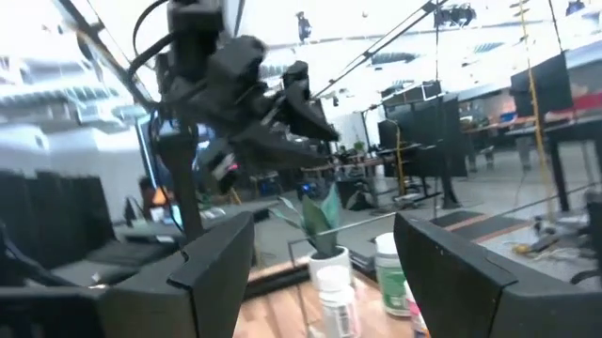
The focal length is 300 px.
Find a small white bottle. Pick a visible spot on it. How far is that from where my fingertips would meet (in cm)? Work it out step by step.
Where the fingertips would meet: pixel (328, 222), depth ~ 10.9 cm
Small white bottle: pixel (337, 292), depth ~ 40.9 cm
Ahead = object depth - fingertip depth = 40.9 - 10.9 = 30.0 cm
Right of the fingertips ~ 4.1 cm
Down from the fingertips ~ 14.7 cm
Total distance = sqrt(ahead**2 + right**2 + down**2) = sqrt(30.0**2 + 4.1**2 + 14.7**2) = 33.7 cm
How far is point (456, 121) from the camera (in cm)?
404.0
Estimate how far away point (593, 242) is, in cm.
164.7
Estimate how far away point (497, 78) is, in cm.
473.0
